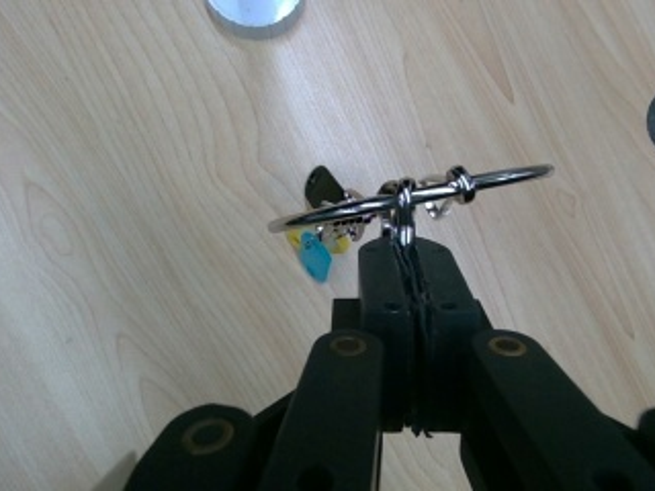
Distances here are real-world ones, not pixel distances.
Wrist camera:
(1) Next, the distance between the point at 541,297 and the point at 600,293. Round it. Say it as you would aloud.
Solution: Four centimetres
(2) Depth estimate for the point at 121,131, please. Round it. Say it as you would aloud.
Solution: Twenty-six centimetres
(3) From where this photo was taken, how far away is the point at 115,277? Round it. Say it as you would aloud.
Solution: Twenty-six centimetres
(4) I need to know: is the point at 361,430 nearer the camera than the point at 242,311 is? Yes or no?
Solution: Yes
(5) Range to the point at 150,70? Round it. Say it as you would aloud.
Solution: Twenty-six centimetres
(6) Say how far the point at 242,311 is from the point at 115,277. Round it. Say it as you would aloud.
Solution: Seven centimetres
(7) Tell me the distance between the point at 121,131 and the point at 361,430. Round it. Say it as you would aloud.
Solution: Twenty-five centimetres
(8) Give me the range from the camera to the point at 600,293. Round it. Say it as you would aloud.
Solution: Twenty-eight centimetres
